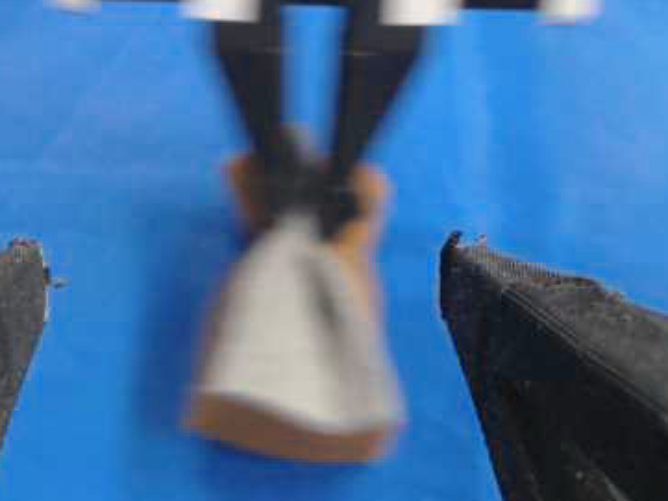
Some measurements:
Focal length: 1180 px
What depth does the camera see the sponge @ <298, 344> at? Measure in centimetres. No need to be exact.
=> Maybe 32 centimetres.
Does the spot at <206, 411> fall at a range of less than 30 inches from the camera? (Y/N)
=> Y
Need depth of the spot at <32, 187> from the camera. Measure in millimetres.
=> The camera is 395 millimetres from the spot at <32, 187>.
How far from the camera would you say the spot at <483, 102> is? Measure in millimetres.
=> It's about 435 millimetres away.
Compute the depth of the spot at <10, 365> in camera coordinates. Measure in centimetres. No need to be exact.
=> 15 centimetres.
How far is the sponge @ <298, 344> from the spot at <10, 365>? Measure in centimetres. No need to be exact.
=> 17 centimetres
